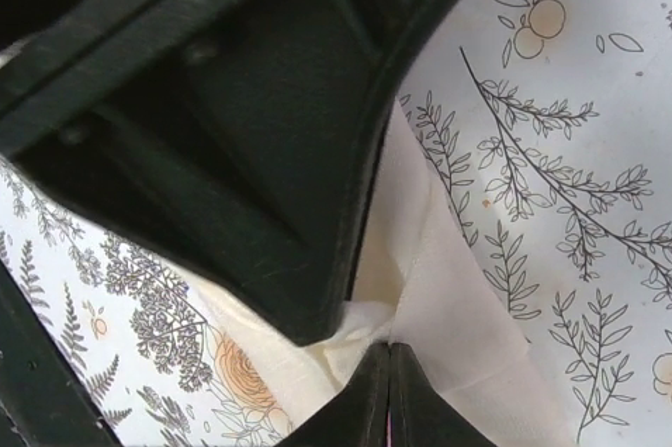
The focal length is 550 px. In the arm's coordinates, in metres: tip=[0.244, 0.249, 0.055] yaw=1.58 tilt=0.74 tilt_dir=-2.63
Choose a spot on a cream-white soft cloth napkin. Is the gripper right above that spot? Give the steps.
Cream-white soft cloth napkin: at (425, 295)
Where the gripper would land: (442, 316)
Gap right in the image ≈ 0.006 m, after correcting for the viewing angle (in raw pixels, the point is left of the landing spot)
Gap up in the image ≈ 0.016 m
Image right, in the arm's axes = (cos(yaw), sin(yaw)) = (cos(1.58), sin(1.58)) = (-0.009, 1.000)
Image up, in the arm's axes = (-sin(yaw), cos(yaw)) = (-1.000, -0.009)
Move = gap right × image right + gap up × image up = 0.006 × (-0.009, 1.000) + 0.016 × (-1.000, -0.009) = (-0.016, 0.006) m
Goal = tip + move = (0.244, 0.249) + (-0.016, 0.006) = (0.228, 0.255) m
Length of the move = √((-0.016)² + 0.006²) = 0.017 m
Lined up (within 0.02 m)? 0.017 < 0.02, so yes
